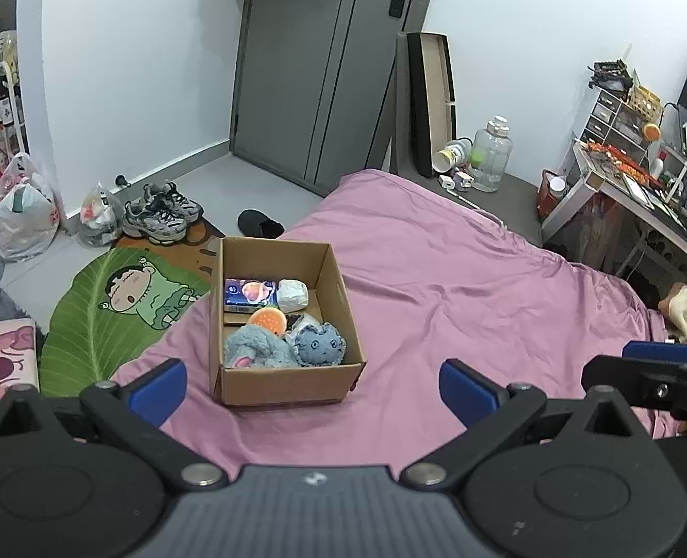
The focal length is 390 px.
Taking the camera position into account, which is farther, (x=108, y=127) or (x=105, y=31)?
(x=108, y=127)

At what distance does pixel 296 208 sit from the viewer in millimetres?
1583

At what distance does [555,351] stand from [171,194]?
1.264 m

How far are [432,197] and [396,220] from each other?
15.7 centimetres

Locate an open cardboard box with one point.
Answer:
(288, 386)

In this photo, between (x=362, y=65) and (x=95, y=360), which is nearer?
(x=95, y=360)

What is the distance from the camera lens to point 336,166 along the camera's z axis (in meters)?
1.593

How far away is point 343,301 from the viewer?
1.580ft

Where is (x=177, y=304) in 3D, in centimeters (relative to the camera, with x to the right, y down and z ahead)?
(-49.0, 7.8, 106.8)

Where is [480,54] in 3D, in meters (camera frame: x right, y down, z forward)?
(0.478, -0.747, 1.082)

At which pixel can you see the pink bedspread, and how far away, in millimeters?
[448,288], 654 millimeters

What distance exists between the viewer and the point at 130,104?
113.9 cm

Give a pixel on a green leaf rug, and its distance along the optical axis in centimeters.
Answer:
[113,304], 100.3 centimeters

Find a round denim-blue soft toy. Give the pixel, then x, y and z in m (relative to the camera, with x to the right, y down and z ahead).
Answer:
[322, 345], at (-0.024, 0.075, 0.434)

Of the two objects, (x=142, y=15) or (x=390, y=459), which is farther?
(x=142, y=15)

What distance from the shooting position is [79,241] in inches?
44.92

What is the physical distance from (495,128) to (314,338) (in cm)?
88.2

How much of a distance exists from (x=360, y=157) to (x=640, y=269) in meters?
1.154

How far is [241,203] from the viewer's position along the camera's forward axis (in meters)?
1.524

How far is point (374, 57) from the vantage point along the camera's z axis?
1250 mm

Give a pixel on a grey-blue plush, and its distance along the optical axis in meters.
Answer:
(255, 347), 0.423 meters

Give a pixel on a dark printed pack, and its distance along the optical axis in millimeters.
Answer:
[249,291], 525 millimeters

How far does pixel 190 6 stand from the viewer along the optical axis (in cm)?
109.8
